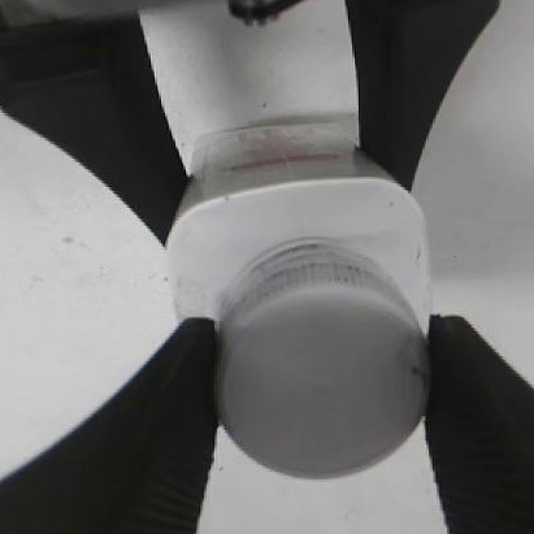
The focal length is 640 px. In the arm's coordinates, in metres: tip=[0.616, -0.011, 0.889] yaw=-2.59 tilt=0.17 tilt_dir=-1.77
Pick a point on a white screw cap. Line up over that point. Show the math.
White screw cap: at (317, 393)
Going straight down, the gripper lands at: (324, 365)
Offset right in the picture ≈ -0.003 m
Offset up in the picture ≈ -0.001 m
Picture right, in the arm's axes = (cos(yaw), sin(yaw)) = (cos(-2.59), sin(-2.59)) = (-0.852, -0.524)
Picture up, in the arm's axes = (-sin(yaw), cos(yaw)) = (0.524, -0.852)
Move = offset right * picture right + offset up * picture up = -0.003 * (-0.852, -0.524) + (-0.001) * (0.524, -0.852) = (0.002, 0.002) m
Goal = tip + move = (0.616, -0.011) + (0.002, 0.002) = (0.618, -0.009) m
Length of the move = sqrt(0.002^2 + 0.002^2) = 0.003 m
Lined up before moving (within 0.02 m)? 0.003 < 0.02, so yes
